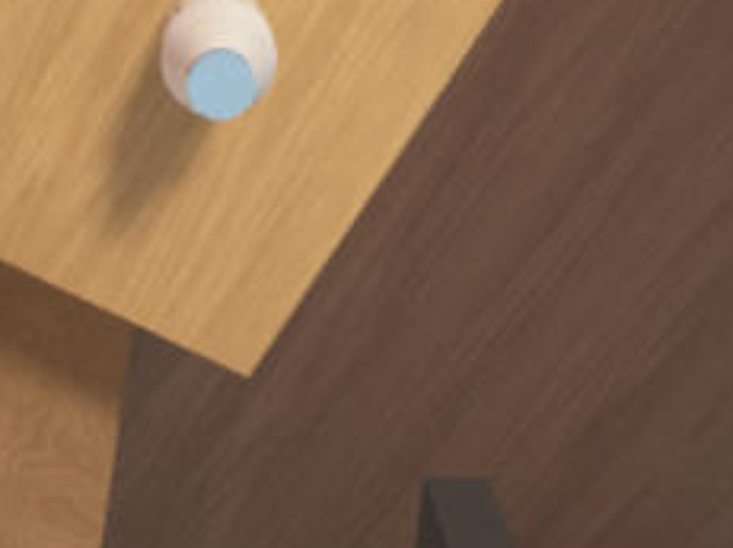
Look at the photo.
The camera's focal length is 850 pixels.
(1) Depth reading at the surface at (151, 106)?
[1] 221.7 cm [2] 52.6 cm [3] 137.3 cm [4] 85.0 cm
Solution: 2
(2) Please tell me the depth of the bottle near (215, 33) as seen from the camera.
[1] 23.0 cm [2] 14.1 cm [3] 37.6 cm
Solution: 3
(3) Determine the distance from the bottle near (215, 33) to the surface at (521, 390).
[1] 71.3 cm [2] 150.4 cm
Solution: 2
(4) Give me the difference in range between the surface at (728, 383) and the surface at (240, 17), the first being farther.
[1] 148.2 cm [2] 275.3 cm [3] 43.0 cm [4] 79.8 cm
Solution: 1
